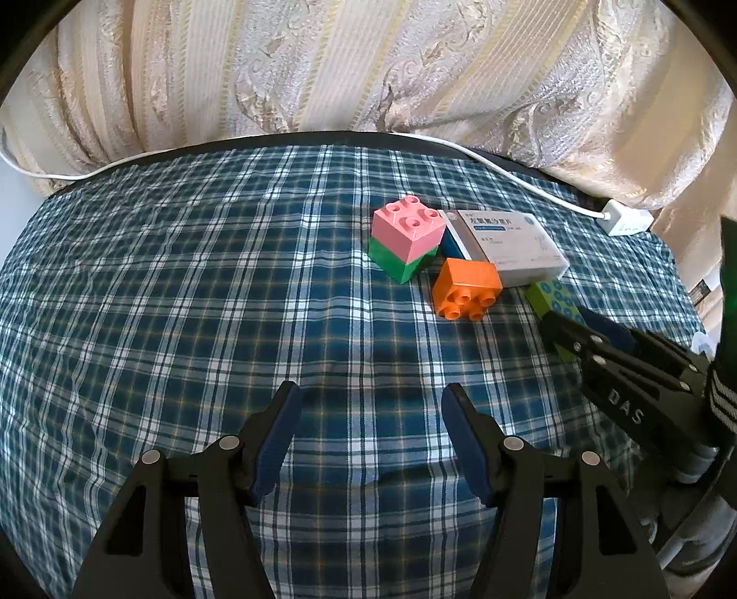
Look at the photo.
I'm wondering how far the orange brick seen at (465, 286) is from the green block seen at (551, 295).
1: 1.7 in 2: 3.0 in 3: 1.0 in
2: 3.0 in
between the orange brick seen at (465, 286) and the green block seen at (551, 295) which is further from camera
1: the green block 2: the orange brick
1: the green block
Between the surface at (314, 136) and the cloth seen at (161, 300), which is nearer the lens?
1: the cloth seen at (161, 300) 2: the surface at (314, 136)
1: the cloth seen at (161, 300)
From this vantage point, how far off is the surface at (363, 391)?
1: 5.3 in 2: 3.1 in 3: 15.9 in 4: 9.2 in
1: 5.3 in
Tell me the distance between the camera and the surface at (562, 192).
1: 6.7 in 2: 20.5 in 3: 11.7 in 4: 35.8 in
3: 11.7 in
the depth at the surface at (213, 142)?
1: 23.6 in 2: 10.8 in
2: 10.8 in
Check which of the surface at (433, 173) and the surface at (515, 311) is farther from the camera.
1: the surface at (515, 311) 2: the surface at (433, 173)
2: the surface at (433, 173)
